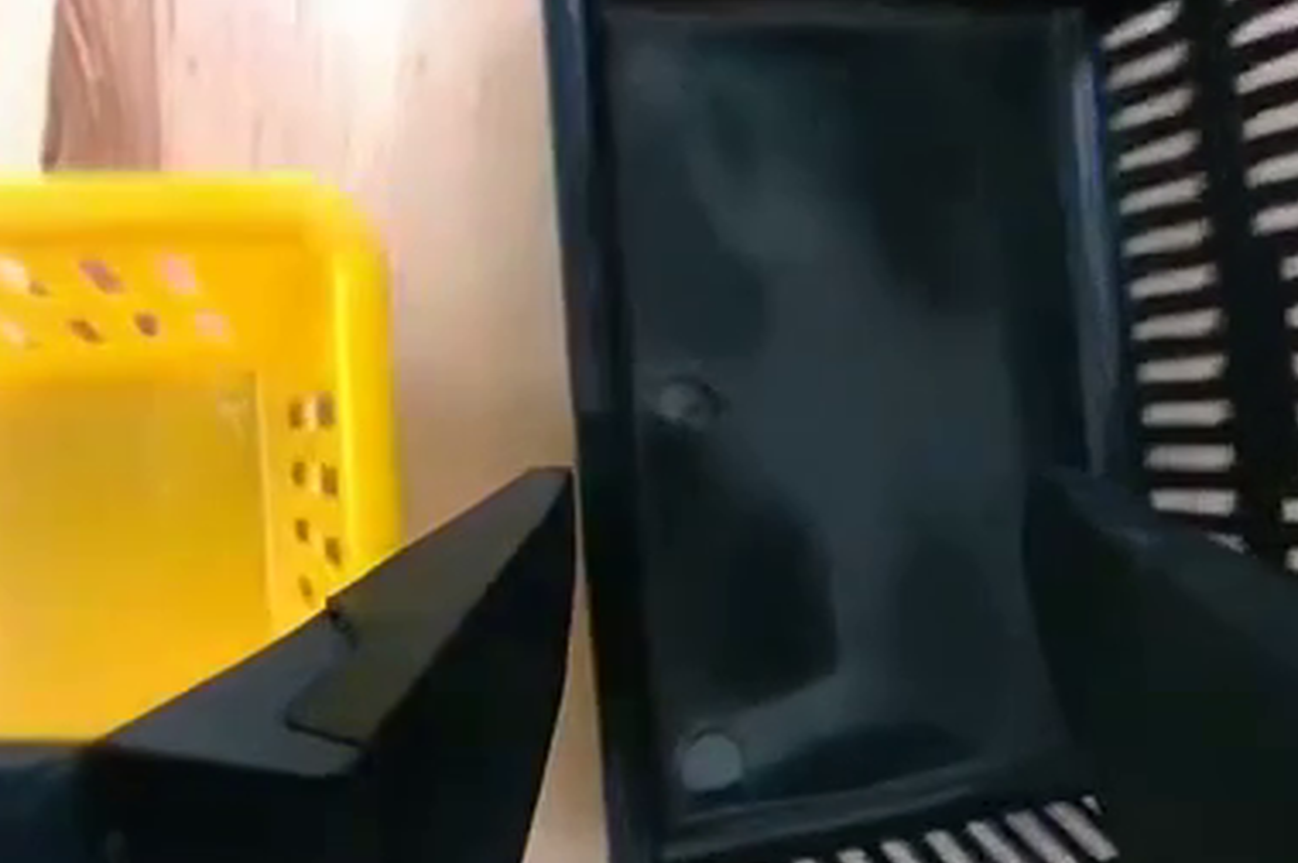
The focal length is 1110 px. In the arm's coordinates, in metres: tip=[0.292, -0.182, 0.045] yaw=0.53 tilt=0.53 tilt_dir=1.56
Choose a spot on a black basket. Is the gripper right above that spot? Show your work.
Black basket: pixel (994, 186)
Where the gripper would land: (669, 496)
Error right in the image ≈ 0.055 m
Error up in the image ≈ 0.051 m
Image right, in the arm's axes = (cos(yaw), sin(yaw)) = (cos(0.53), sin(0.53)) = (0.863, 0.506)
Image up, in the arm's axes = (-sin(yaw), cos(yaw)) = (-0.506, 0.863)
Move = error right × image right + error up × image up = 0.055 × (0.863, 0.506) + 0.051 × (-0.506, 0.863) = (0.022, 0.072) m
Target = tip + move = (0.292, -0.182) + (0.022, 0.072) = (0.314, -0.110) m
Length of the move = √(0.022² + 0.072²) = 0.075 m
Lined up (within 0.02 m)? 0.075 ≥ 0.02, so no
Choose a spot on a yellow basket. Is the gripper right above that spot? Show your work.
Yellow basket: pixel (5, 436)
Where the gripper would land: (669, 496)
Error right in the image ≈ -0.089 m
Error up in the image ≈ 0.009 m
Image right, in the arm's axes = (cos(yaw), sin(yaw)) = (cos(0.53), sin(0.53)) = (0.863, 0.506)
Image up, in the arm's axes = (-sin(yaw), cos(yaw)) = (-0.506, 0.863)
Move = error right × image right + error up × image up = -0.089 × (0.863, 0.506) + 0.009 × (-0.506, 0.863) = (-0.081, -0.037) m
Target = tip + move = (0.292, -0.182) + (-0.081, -0.037) = (0.211, -0.219) m
Length of the move = √((-0.081)² + (-0.037)²) = 0.089 m
Lined up (within 0.02 m)? 0.089 ≥ 0.02, so no
